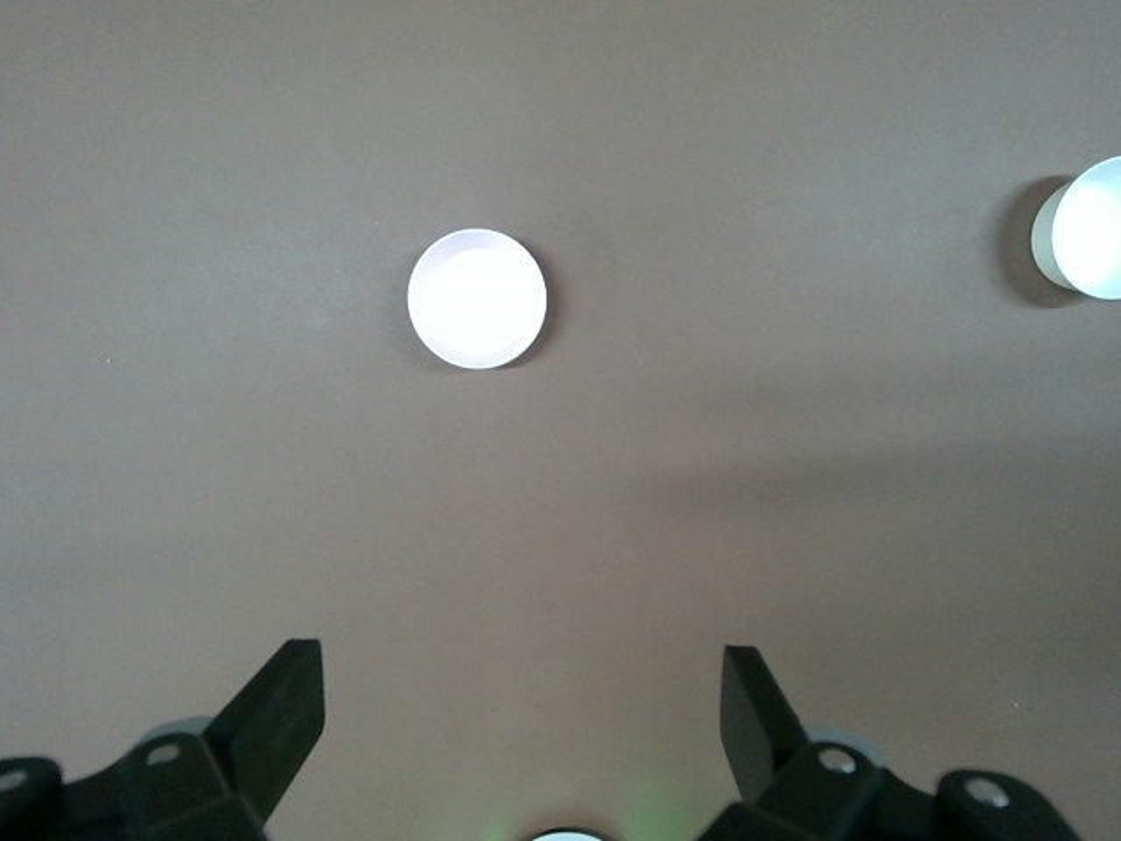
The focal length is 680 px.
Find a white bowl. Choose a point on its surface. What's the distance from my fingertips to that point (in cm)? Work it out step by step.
Where the fingertips would meet: pixel (523, 684), depth ≈ 16.4 cm
White bowl: pixel (477, 284), depth ≈ 60.8 cm
Forward = object depth − fingertip depth = 60.8 − 16.4 = 44.4 cm
Right of the fingertips ≈ -6.9 cm
Down from the fingertips ≈ -19.1 cm
Total distance = √(forward² + right² + down²) = √(44.4² + (-6.9)² + (-19.1)²) = 48.8 cm
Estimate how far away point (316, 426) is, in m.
0.637
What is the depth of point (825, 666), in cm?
67.3
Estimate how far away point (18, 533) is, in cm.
64.9
